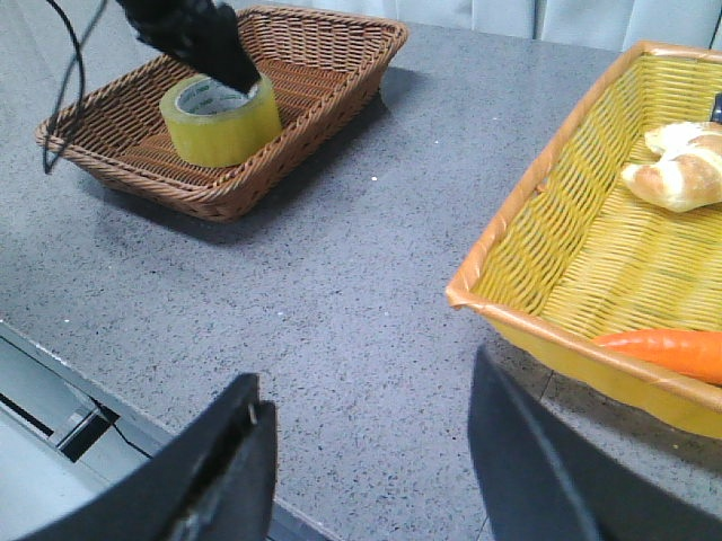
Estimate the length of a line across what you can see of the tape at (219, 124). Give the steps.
True size: about 10.5 cm
Edge pixels: (168, 131), (275, 105)
Size in pixels = sqrt((275 - 168)^2 + (131 - 105)^2) = 110 px
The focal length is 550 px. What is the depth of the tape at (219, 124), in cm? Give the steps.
Distance from the camera = focal length * true size / size in pixels = 550 * 10.5 / 110 = 52.5 cm
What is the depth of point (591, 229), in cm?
43.6
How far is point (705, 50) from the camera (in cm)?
49.7
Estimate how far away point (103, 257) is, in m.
0.487
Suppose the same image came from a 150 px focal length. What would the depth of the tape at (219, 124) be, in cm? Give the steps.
Distance from the camera = focal length * true size / size in pixels = 150 * 10.5 / 110 = 14.3 cm
